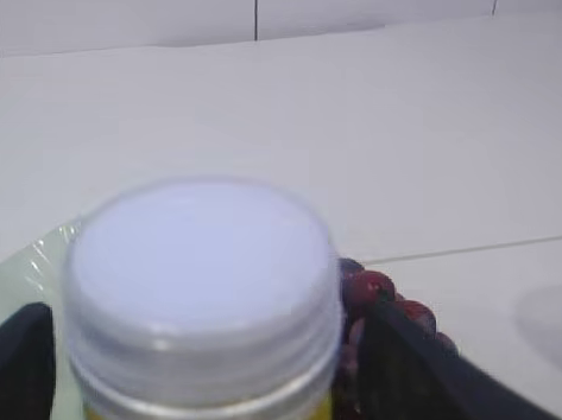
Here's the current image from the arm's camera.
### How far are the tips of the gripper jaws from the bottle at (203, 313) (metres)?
approximately 0.05 metres

